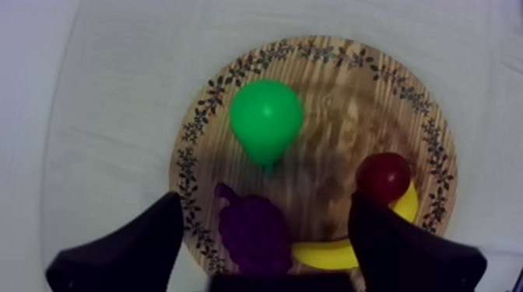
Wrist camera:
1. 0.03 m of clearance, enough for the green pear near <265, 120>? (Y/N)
N
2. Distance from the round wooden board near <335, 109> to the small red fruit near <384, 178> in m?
0.093 m
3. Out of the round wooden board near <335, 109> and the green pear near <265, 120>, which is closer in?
the green pear
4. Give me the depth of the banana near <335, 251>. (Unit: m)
0.300 m
